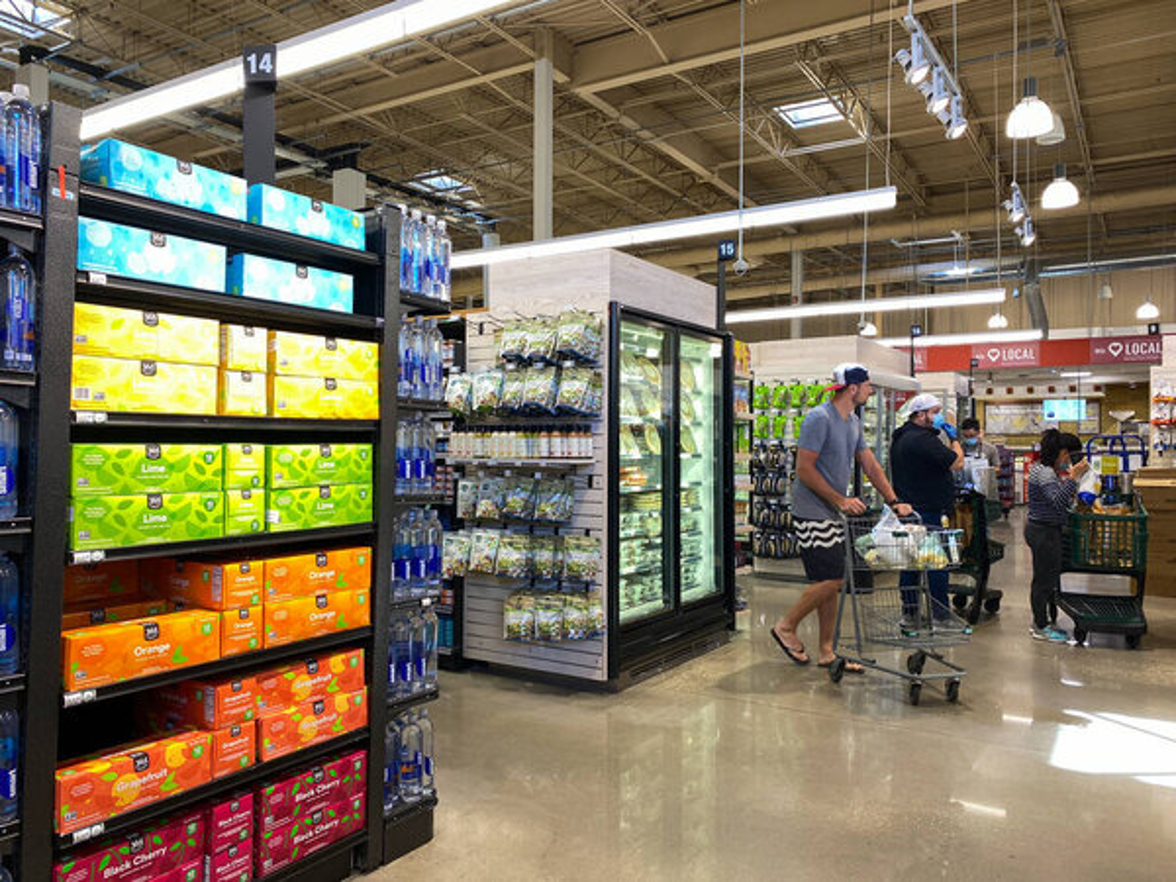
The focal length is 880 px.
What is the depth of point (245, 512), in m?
2.842
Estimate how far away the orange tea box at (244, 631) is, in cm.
282.6
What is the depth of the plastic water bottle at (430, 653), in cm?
353.5
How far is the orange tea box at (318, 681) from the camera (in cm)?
305.1
